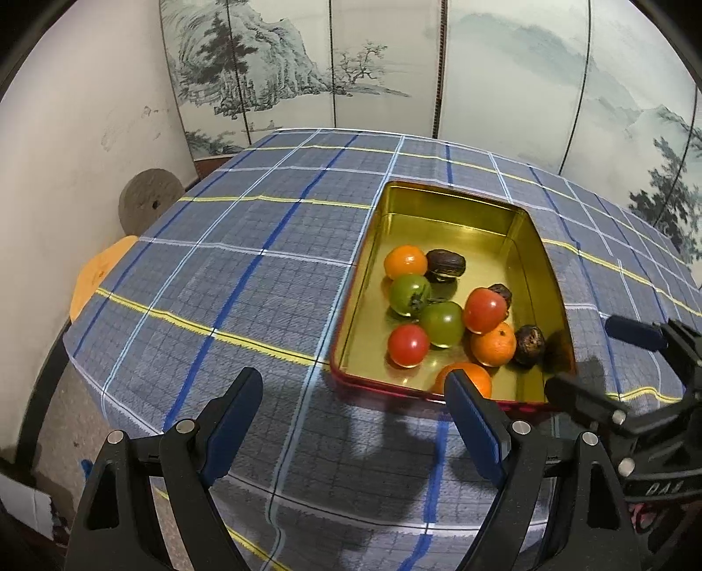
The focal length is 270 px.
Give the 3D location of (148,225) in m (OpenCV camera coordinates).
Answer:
(-1.152, -0.406, 1.169)

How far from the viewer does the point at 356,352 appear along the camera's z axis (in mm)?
209

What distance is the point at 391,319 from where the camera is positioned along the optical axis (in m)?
0.23

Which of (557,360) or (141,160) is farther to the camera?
(141,160)

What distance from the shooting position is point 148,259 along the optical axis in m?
0.29

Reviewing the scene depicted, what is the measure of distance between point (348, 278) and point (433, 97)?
830 mm

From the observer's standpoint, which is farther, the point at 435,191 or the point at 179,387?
the point at 435,191

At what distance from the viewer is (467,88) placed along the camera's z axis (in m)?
0.62

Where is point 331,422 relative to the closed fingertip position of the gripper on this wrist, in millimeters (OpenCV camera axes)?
(-14, 54, 46)

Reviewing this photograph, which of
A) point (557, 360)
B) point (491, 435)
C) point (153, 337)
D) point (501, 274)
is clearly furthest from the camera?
point (501, 274)

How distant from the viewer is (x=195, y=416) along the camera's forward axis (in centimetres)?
17.2

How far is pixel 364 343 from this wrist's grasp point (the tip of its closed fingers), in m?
0.08

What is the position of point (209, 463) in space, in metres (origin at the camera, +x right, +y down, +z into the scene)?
(-0.041, 0.048, 0.059)

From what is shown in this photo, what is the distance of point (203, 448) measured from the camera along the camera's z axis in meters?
0.06

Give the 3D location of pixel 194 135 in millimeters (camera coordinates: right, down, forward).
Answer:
(-956, -979, 1209)

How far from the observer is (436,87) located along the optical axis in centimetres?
65.8

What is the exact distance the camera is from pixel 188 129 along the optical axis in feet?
3.88

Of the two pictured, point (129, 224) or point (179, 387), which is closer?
point (179, 387)

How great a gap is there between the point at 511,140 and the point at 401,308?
89.7 cm

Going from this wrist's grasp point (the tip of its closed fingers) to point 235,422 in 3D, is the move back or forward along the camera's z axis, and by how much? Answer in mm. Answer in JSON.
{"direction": "back", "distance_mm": 49}

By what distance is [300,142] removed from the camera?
0.52 metres

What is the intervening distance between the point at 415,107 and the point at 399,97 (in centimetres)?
7.6

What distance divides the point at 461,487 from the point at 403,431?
2.42 inches

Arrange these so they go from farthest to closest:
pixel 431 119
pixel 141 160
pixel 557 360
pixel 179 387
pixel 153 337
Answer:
1. pixel 141 160
2. pixel 431 119
3. pixel 153 337
4. pixel 179 387
5. pixel 557 360

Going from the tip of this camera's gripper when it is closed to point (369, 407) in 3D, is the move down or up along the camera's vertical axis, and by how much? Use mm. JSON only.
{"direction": "down", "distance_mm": 45}

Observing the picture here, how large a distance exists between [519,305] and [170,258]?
41.5 cm

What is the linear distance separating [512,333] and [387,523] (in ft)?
0.55
